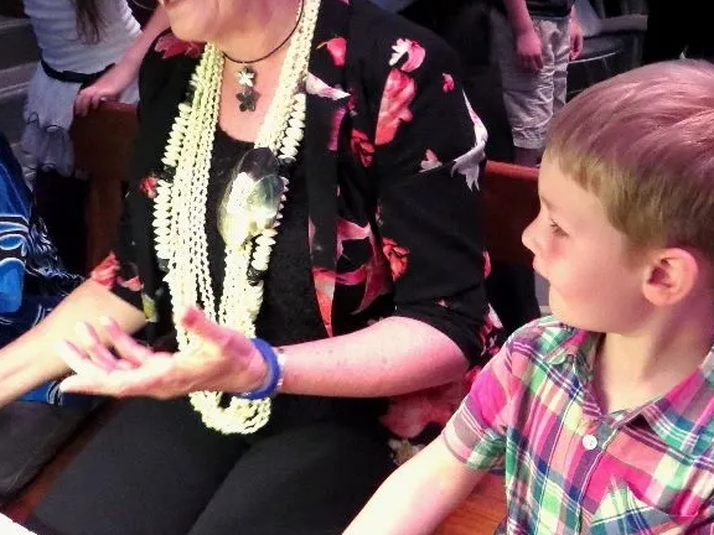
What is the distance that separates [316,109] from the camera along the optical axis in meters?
1.13

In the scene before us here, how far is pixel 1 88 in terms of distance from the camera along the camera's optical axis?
10.5 feet

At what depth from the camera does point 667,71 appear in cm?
81

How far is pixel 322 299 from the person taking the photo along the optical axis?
1160 mm

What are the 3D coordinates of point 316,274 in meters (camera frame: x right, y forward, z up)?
(-0.05, 1.15, -0.01)

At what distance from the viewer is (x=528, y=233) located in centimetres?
88

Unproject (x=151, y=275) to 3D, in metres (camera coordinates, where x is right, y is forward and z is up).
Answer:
(-0.26, 1.28, -0.01)

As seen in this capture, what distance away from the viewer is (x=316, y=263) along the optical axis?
1149mm

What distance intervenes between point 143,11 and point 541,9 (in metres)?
1.05

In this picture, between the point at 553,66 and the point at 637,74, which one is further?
the point at 553,66

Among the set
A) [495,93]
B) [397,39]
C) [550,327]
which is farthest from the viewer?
[495,93]

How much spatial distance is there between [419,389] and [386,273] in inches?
5.7

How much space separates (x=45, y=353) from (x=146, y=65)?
396 millimetres

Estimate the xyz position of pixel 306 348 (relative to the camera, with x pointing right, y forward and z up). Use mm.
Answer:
(-54, 1077, -87)

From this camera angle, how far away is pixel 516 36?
2.34 meters

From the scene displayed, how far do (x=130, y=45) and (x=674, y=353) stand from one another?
1.41 metres

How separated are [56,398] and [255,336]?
0.33m

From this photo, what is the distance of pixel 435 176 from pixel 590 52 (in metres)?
2.61

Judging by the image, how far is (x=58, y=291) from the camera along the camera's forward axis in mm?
1490

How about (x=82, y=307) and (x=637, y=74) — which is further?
(x=82, y=307)

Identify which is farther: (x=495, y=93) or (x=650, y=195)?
(x=495, y=93)

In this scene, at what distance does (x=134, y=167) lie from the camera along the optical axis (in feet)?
4.25

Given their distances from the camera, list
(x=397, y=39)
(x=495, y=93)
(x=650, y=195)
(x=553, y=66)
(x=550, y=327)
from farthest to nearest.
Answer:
1. (x=553, y=66)
2. (x=495, y=93)
3. (x=397, y=39)
4. (x=550, y=327)
5. (x=650, y=195)
